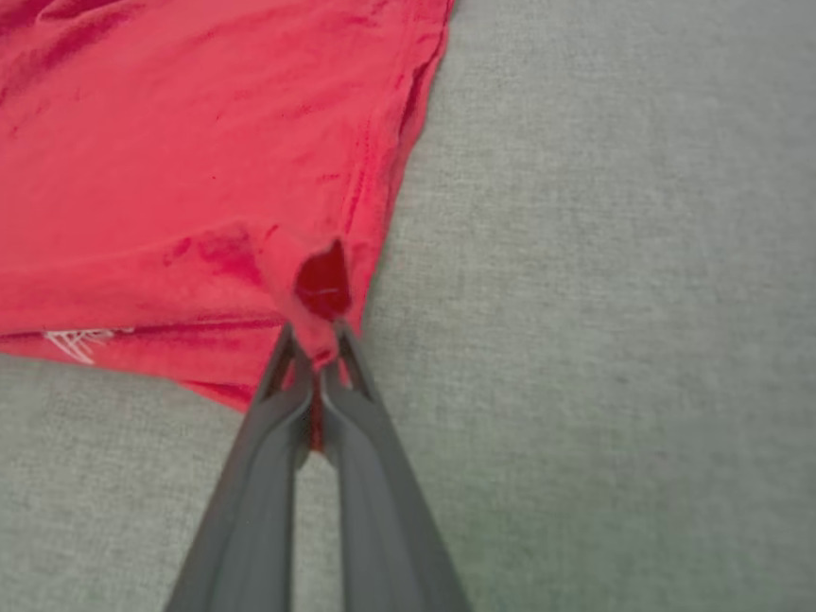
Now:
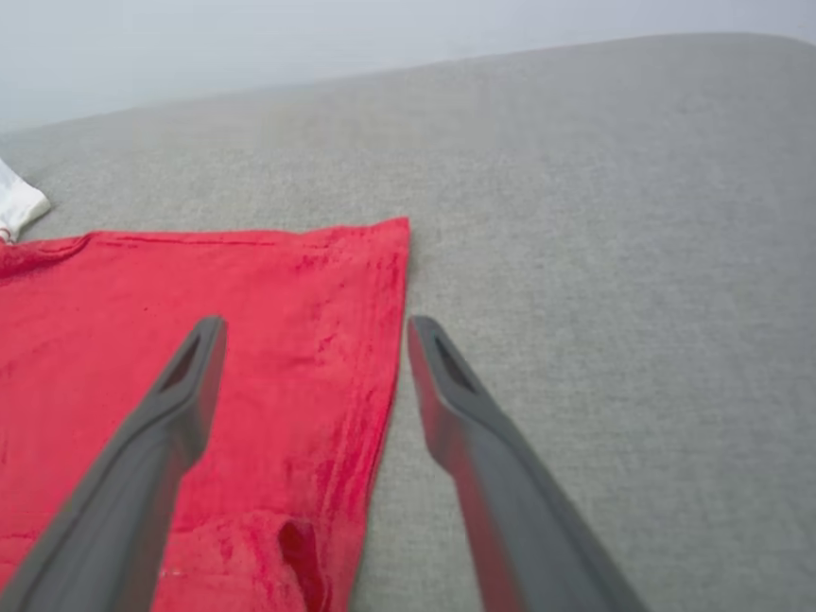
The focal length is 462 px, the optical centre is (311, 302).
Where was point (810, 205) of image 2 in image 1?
out of view
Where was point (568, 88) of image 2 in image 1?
[705, 31]
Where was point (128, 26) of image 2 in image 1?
out of view
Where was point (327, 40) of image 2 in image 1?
out of view
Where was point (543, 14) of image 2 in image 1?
out of view
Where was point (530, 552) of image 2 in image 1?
on the gripper
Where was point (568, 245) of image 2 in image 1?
[676, 343]
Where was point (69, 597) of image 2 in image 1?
on the gripper
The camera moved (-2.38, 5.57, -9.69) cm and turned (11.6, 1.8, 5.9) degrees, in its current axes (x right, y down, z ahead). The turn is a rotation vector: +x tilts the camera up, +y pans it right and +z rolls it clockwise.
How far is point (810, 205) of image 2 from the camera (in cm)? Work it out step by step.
In image 1: out of view, so can't triangulate
Depth by eye ≈ 21.8 cm
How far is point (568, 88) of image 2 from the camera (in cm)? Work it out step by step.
In image 1: (705, 31)
Lens distortion: too large to triangulate
Depth by eye ≈ 32.0 cm
